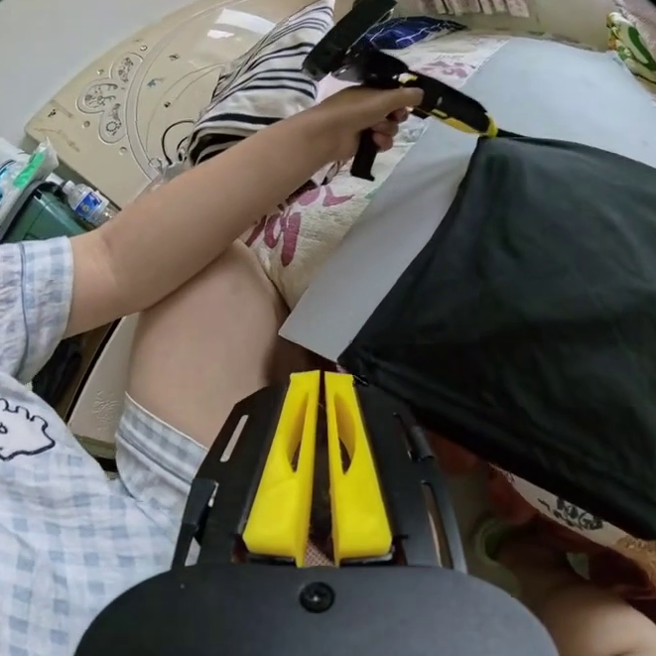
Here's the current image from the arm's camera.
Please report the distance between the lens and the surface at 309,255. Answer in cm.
It's 31.0 centimetres away.

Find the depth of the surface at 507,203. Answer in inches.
The surface at 507,203 sits about 7.8 inches away.

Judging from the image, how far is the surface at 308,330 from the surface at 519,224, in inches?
That's roughly 7.7 inches.

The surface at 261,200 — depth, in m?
Estimated at 0.242 metres.

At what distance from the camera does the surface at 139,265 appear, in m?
I'd estimate 0.213 metres.

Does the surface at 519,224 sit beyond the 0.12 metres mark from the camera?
Yes

